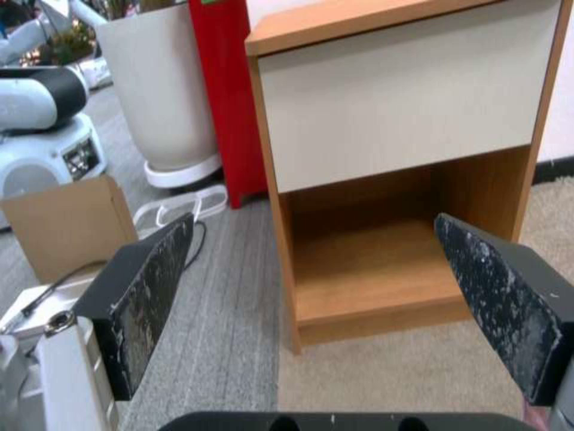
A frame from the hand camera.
With pixel column 307, row 255 set to zero depth, pixel column 117, row 242 sits at 6.3 in.
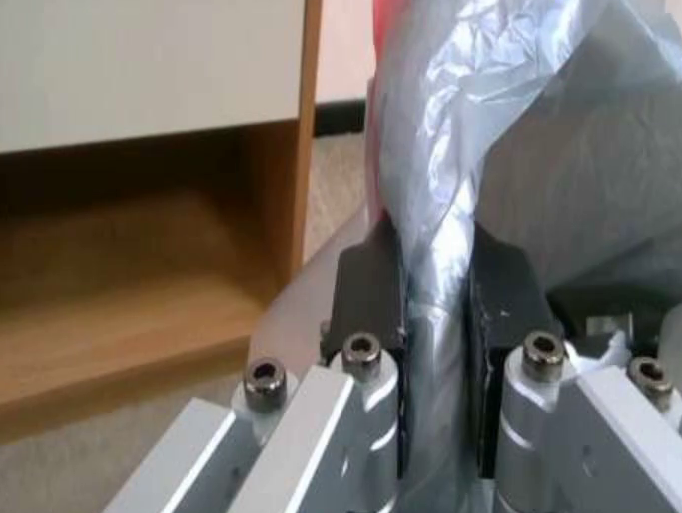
With pixel column 419, row 434 set to zero depth, pixel column 61, row 344 sits at 16.0 in.
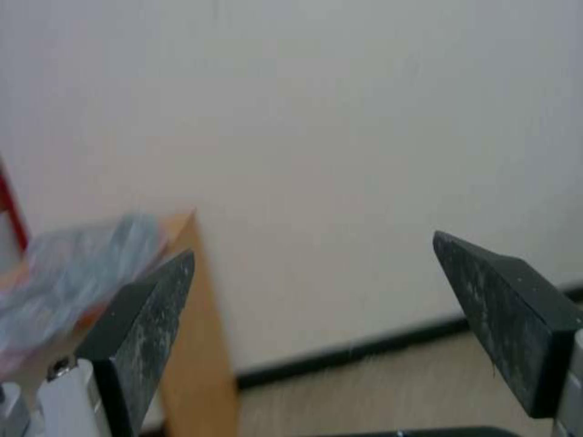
With pixel column 147, row 322 set to zero depth, pixel column 507, row 128 sits at 26.2 in.
